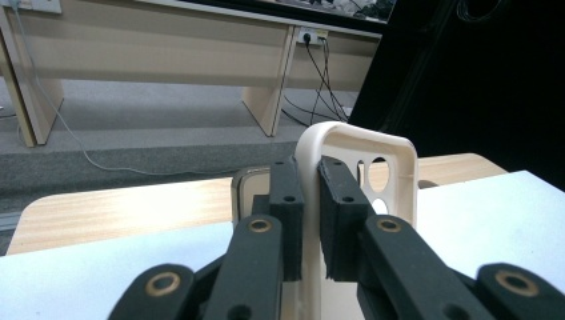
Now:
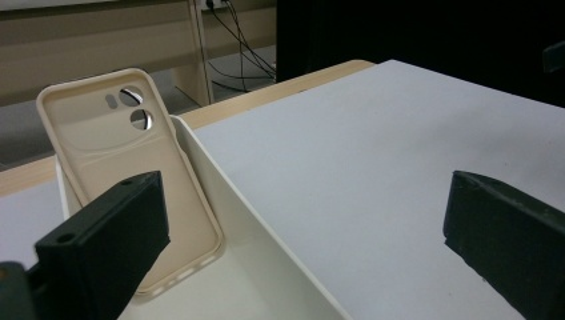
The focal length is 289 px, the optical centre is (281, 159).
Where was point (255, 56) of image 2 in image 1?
[332, 98]
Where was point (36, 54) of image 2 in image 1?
[137, 42]
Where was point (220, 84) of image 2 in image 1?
[285, 112]
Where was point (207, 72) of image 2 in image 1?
[280, 99]
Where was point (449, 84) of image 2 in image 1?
out of view
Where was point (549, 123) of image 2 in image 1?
out of view
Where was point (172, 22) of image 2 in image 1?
[266, 45]
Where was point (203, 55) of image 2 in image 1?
[283, 82]
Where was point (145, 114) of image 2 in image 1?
hidden
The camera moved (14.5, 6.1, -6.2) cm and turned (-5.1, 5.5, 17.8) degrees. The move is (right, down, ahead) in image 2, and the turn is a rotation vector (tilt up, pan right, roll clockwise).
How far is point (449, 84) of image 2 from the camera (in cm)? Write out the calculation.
Same point in image 1: out of view, so can't triangulate
Depth: about 54.6 cm
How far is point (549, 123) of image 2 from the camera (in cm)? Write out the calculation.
Same point in image 1: out of view, so can't triangulate
Depth: about 42.7 cm
